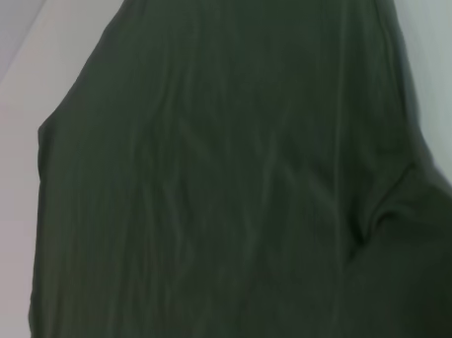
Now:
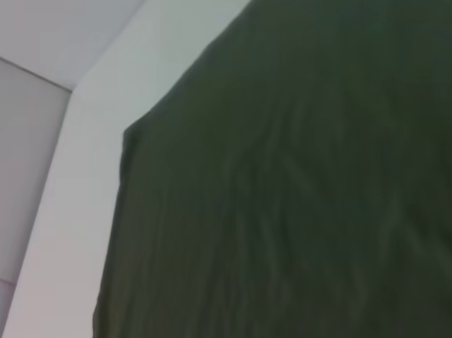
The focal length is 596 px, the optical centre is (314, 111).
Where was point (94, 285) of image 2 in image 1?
[28, 286]
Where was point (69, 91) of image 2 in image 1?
out of view
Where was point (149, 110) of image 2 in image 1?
[60, 104]
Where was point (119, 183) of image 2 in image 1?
[40, 181]
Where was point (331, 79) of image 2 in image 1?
[213, 38]
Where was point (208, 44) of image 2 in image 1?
[106, 27]
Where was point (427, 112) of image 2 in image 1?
[295, 53]
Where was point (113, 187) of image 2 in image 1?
[35, 187]
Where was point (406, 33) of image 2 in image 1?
out of view
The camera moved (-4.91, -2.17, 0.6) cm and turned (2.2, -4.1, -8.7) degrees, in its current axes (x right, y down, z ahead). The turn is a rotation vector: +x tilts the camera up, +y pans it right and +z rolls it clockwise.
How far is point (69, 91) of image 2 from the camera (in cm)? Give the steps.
Same point in image 1: out of view, so can't triangulate
Depth ≈ 118.4 cm
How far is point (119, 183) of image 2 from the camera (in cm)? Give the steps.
Same point in image 1: (40, 181)
Lens distortion: small
With the camera's turn undone = (40, 181) rotated by (-2.2, 4.1, 8.7) degrees = (80, 164)
Parallax in x = 80 - 119 = -39 px
Pixels from centre = 80 - 314 = -234 px
Depth = (focal length × move right - pixels from centre × move ahead) / parallax = (596 × (-4.91) - (-234) × 0.6) / (-39) = (-2926.36 - (-140.4)) / (-39) = -2785.96 / (-39) = 71.4 cm
